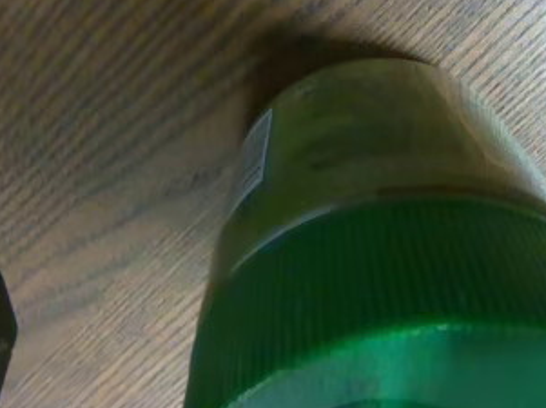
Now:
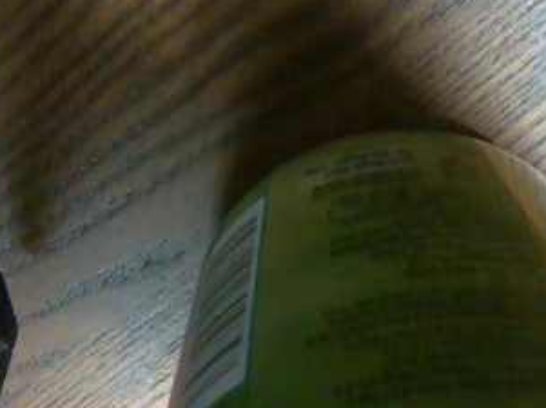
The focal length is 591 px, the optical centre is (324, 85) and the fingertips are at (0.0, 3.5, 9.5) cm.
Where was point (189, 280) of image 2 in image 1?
[225, 189]
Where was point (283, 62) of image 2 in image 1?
[283, 21]
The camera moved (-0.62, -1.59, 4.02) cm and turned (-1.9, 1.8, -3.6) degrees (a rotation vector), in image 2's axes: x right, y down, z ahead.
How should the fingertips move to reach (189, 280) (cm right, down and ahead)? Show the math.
In image 1: (225, 189)
Lens distortion: small
Corrected for the turn = (225, 189) rotated by (1.9, -1.8, 3.6) degrees = (201, 162)
Parallax in y = 162 - 280 = -118 px
Pixels from centre = 162 - 85 = 77 px
Depth = (focal length * move down - pixels from centre * move ahead) / parallax = (591 * (-1.59) - 77 * 4.02) / (-118) = (-939.69 - 309.54) / (-118) = -1249.23 / (-118) = 10.6 cm
Right of the camera = (x - centre x) * depth / focal length = (189 - 324) * 10.6 / 591 = -2.4 cm
Down from the camera = (y - centre y) * depth / focal length = (280 - 85) * 10.6 / 591 = 3.5 cm
From the fingertips = (right, down, depth) - fingertips = (-2.4, 3.5, 10.6) - (0.0, 3.5, 9.5) = (-2.4, 0.0, 1.1) cm
Between the fingers? maybe
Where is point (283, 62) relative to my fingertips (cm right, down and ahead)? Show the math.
In image 1: (283, 21)
Lens distortion: small
Corrected for the turn = (283, 21) rotated by (1.9, -1.8, 3.6) degrees = (269, -2)
Parallax in y = -2 - 62 = -64 px
Pixels from centre = -2 - 85 = -87 px
Depth = (focal length * move down - pixels from centre * move ahead) / parallax = (591 * (-1.59) - (-87) * 4.02) / (-64) = (-939.69 - (-349.74)) / (-64) = -589.95 / (-64) = 9.2 cm
Right of the camera = (x - centre x) * depth / focal length = (283 - 324) * 9.2 / 591 = -0.6 cm
Down from the camera = (y - centre y) * depth / focal length = (62 - 85) * 9.2 / 591 = -0.4 cm
From the fingertips = (right, down, depth) - fingertips = (-0.6, -0.4, 9.2) - (0.0, 3.5, 9.5) = (-0.6, -3.9, -0.3) cm
Between the fingers? no
